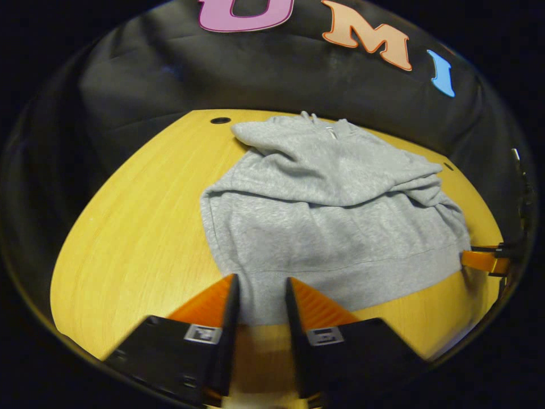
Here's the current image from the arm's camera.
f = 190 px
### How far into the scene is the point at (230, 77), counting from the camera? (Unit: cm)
41.5cm

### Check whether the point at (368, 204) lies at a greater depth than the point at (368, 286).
yes

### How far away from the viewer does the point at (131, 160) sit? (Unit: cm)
26.8cm

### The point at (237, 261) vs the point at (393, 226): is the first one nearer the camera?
yes

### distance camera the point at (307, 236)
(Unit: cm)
17.6cm

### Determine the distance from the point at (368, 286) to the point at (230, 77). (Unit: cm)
63.3cm

